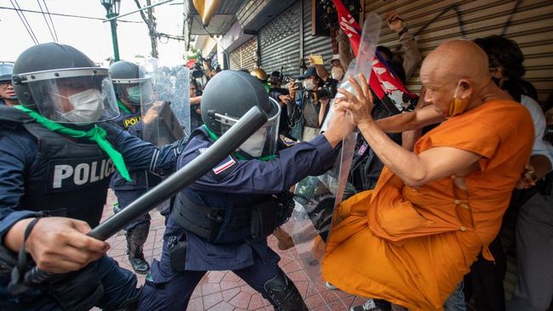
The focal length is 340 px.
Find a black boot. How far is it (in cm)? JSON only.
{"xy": [137, 247], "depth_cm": 212.7}
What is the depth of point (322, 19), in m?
2.758
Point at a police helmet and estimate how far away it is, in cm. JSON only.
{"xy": [64, 85], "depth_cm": 107.1}
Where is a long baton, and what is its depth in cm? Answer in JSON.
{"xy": [169, 184], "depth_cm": 63.8}
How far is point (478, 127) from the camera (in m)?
0.865
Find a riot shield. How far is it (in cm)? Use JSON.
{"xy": [334, 179], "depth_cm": 118.5}
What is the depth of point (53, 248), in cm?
67.9
